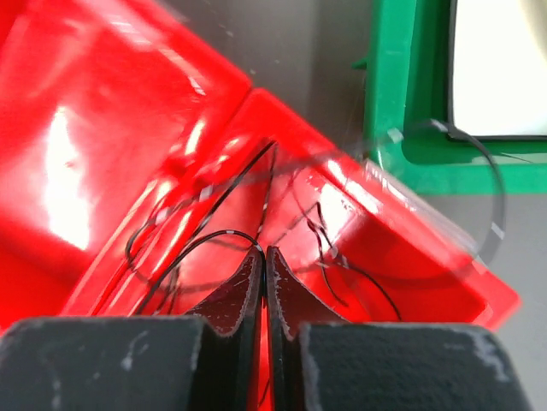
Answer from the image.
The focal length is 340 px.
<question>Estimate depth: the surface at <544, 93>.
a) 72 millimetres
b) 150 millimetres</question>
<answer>b</answer>
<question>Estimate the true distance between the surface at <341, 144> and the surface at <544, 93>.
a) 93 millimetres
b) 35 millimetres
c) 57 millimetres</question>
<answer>a</answer>
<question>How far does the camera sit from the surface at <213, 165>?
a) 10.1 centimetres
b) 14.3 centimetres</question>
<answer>a</answer>
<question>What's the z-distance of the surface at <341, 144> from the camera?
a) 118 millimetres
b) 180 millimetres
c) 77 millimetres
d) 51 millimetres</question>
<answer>b</answer>
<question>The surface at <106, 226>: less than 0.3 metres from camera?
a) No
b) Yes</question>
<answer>b</answer>
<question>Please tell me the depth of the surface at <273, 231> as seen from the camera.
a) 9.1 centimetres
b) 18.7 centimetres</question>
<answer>b</answer>
